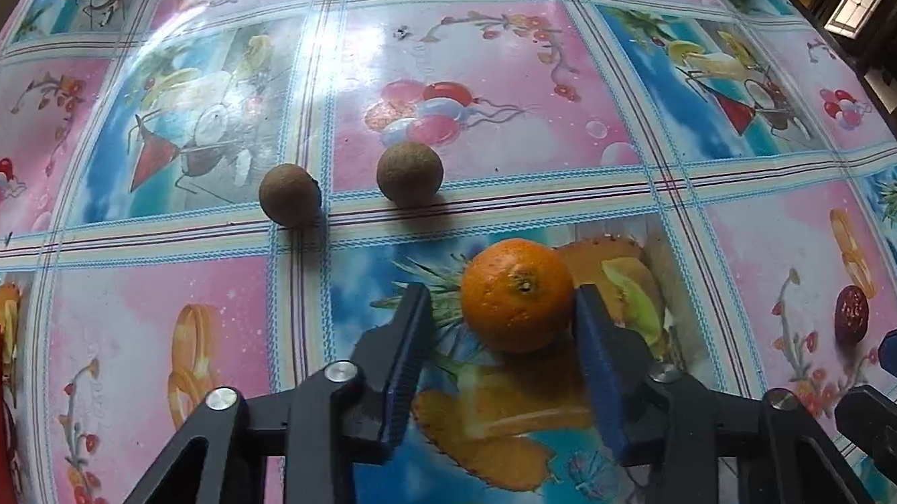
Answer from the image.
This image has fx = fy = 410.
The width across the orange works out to 0.03 m.
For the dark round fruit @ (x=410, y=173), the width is 0.02 m.
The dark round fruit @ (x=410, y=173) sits 0.13 m from the camera.
